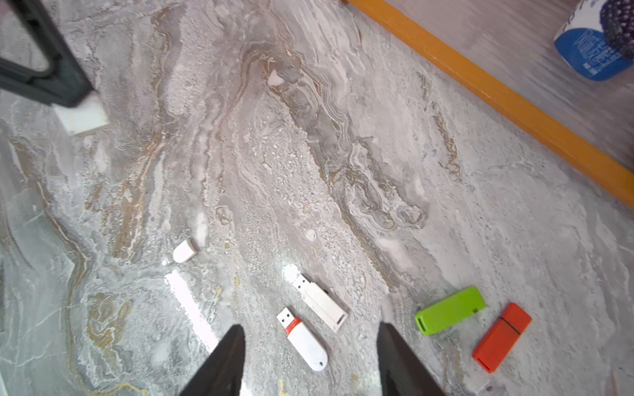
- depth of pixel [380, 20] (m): 0.28
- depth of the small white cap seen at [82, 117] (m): 0.12
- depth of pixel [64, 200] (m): 0.28
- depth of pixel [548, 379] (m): 0.21
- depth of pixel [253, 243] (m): 0.26
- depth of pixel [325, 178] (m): 0.27
